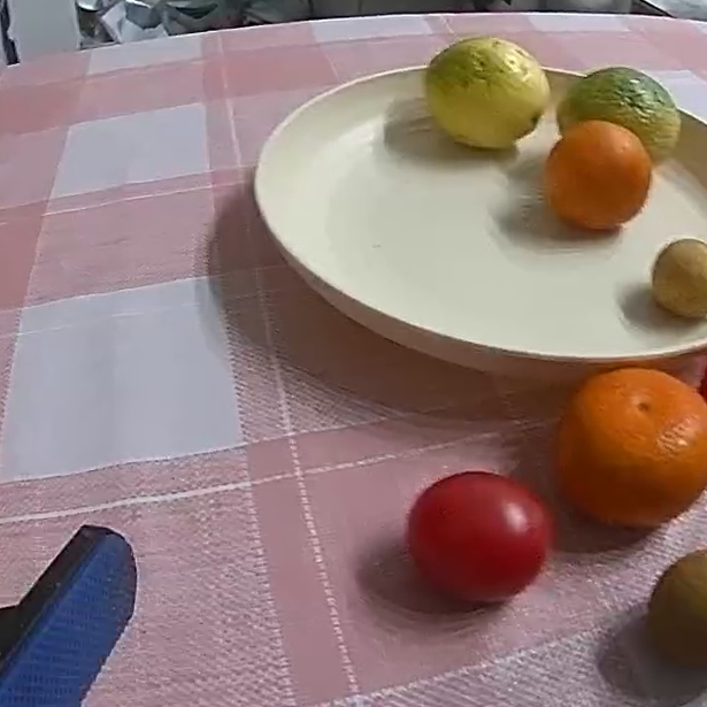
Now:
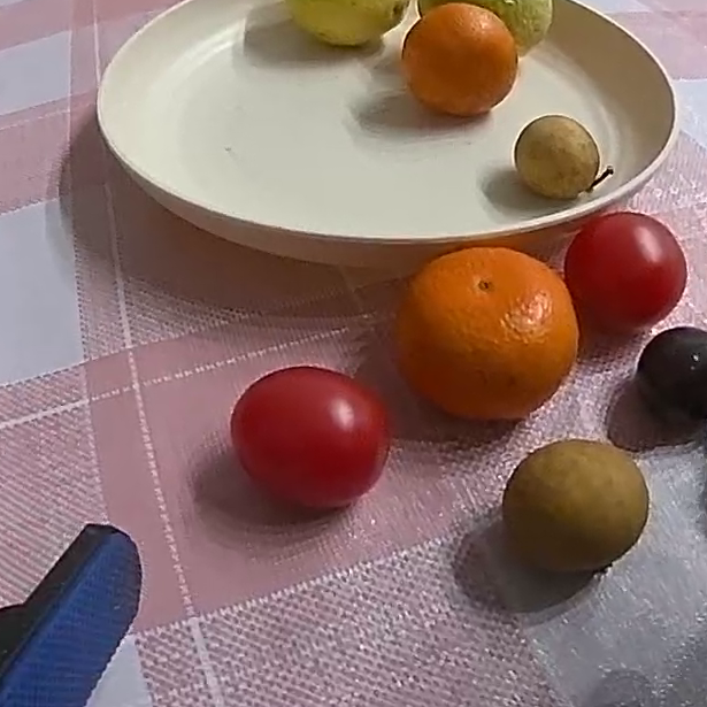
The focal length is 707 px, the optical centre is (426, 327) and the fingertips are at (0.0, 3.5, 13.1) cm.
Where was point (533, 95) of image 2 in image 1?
[662, 212]
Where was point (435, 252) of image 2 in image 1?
[593, 370]
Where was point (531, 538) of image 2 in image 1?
[668, 635]
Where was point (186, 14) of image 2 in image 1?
[332, 104]
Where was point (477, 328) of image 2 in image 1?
[637, 446]
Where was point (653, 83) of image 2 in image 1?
out of view
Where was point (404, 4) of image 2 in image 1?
[540, 112]
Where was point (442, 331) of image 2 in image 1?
[603, 447]
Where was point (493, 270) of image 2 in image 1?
[650, 392]
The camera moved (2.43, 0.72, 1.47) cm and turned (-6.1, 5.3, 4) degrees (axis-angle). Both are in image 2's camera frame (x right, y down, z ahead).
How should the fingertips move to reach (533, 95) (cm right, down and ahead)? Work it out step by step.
In image 1: (662, 212)
Lens distortion: too large to triangulate
Depth by eye: about 26.0 cm
Right of the camera: about 4.2 cm
Down from the camera: about -8.9 cm
Offset = (right, down, depth) - fingertips = (4.2, -8.9, 26.0) - (0.0, 3.5, 13.1) = (4.2, -12.4, 12.9) cm
Between the fingers? no
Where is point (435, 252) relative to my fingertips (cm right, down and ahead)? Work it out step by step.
In image 1: (593, 370)
Lens distortion: small
With the camera's turn undone = (593, 370) rotated by (6.1, -5.3, -4) degrees = (525, 285)
Disparity in x = 525 - 435 = 90 px
Pixels from centre = 525 - 426 = 99 px
Depth = (focal length * move right - pixels from centre * move ahead) / disparity = (707 * 2.43 - 99 * 1.47) / 90 = (1718.01 - 145.53) / 90 = 1572.48 / 90 = 17.5 cm
Right of the camera = (x - centre x) * depth / focal length = (435 - 426) * 17.5 / 707 = 0.2 cm
Down from the camera = (y - centre y) * depth / focal length = (252 - 327) * 17.5 / 707 = -1.9 cm
Offset = (right, down, depth) - fingertips = (0.2, -1.9, 17.5) - (0.0, 3.5, 13.1) = (0.2, -5.4, 4.4) cm
Between the fingers? no
